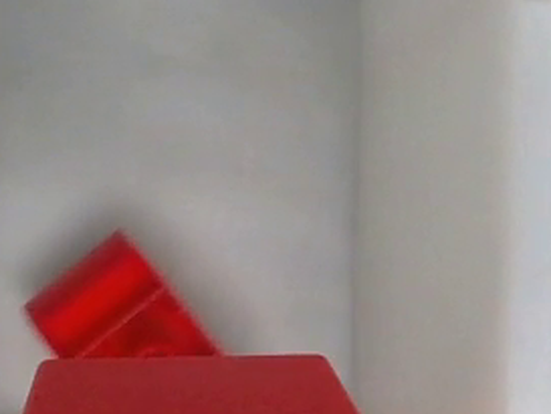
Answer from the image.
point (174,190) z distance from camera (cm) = 21.0
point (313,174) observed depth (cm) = 22.0
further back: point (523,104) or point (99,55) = point (99,55)
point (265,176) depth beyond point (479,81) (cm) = 5.6
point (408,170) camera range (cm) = 18.8
